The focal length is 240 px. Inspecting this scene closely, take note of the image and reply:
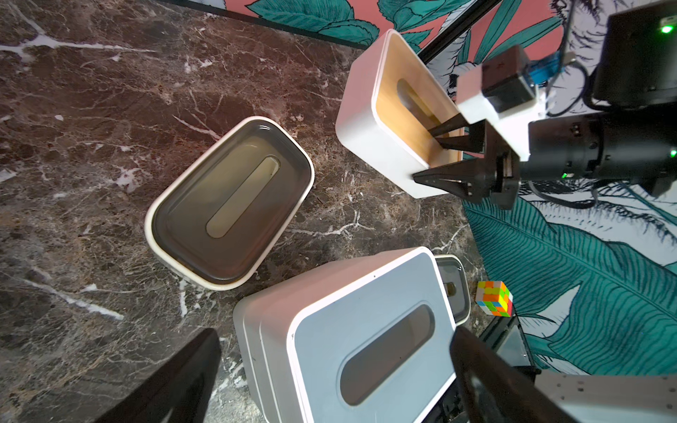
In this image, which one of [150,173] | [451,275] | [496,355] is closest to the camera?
[496,355]

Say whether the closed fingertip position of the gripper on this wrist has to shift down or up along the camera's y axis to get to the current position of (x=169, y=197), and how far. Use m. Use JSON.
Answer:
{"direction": "up", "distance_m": 0.058}

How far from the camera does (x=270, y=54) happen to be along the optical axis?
42.4 cm

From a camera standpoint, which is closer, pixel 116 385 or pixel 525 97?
pixel 525 97

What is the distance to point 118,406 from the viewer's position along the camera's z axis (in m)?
0.061

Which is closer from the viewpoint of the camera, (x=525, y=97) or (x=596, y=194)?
(x=525, y=97)

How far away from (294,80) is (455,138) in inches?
11.76

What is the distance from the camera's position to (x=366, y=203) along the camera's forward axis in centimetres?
47.0

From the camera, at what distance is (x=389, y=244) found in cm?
48.0

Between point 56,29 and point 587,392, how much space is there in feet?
2.657

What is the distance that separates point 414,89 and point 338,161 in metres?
0.202

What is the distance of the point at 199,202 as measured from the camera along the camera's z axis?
9.77 inches

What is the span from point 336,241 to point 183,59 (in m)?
0.344

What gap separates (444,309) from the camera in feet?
0.815

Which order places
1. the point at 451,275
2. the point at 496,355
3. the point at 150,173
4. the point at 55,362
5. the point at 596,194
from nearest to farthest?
the point at 496,355, the point at 55,362, the point at 150,173, the point at 451,275, the point at 596,194

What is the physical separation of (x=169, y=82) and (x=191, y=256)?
23.5 centimetres

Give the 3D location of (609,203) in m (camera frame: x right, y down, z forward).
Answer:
(0.593, -0.002, 0.508)

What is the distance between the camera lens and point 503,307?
55.6cm

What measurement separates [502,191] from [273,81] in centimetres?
37.5

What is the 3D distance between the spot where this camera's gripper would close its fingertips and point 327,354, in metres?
0.088

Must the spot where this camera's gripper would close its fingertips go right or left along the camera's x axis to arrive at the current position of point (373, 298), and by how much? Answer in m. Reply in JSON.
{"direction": "right", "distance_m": 0.034}

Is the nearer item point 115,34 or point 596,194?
point 115,34

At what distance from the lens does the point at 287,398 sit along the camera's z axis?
0.169 m

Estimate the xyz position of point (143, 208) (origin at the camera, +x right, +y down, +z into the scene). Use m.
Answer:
(-0.219, 0.004, 0.275)

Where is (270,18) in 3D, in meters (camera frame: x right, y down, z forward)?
(-0.120, -0.342, 0.464)

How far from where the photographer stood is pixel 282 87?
421mm

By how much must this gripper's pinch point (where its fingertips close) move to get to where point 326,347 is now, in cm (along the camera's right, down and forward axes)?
(-0.4, 4.4, 7.4)
